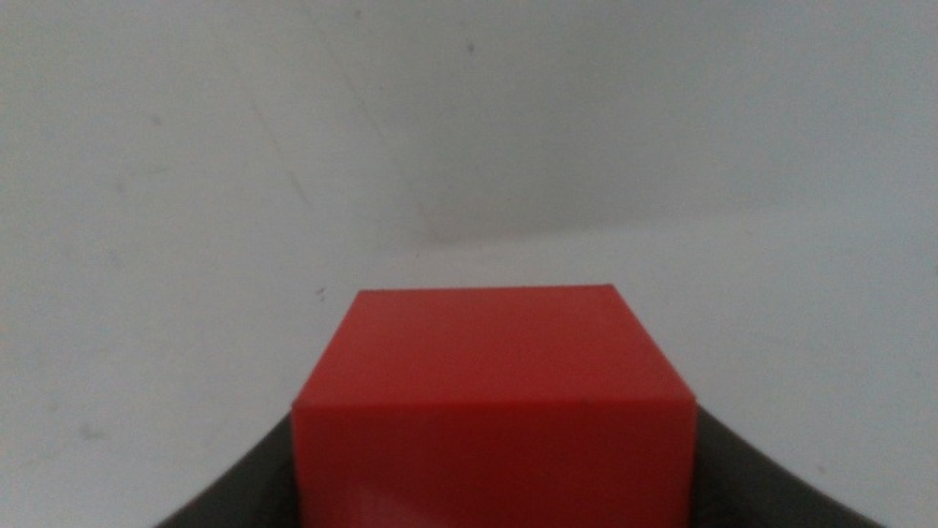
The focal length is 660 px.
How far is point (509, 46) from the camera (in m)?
0.168
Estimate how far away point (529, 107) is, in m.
0.171
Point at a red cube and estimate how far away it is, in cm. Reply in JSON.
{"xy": [491, 396], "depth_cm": 9.2}
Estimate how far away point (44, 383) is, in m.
0.181
